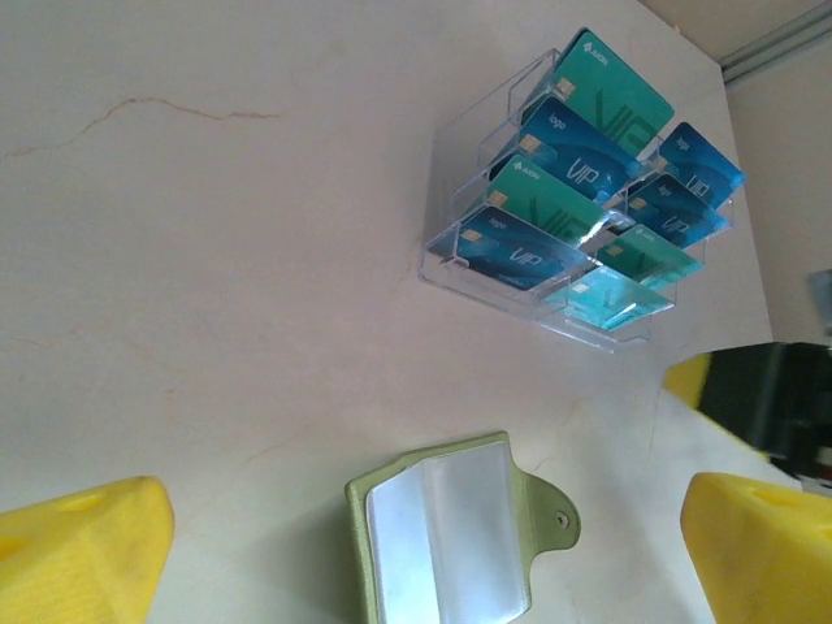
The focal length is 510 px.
To center on the olive-green card holder at <455, 536>, the arm must translate right.
Measured at the fingertips, my distance to the credit cards at <572, 195> is 9.1 inches.
The along-axis distance from the fingertips to the olive-green card holder at <455, 536> works out to 5.0 inches.
The up/down move of the end effector in its own frame that lines it up with the olive-green card holder at <455, 536> is 6.2 inches down.
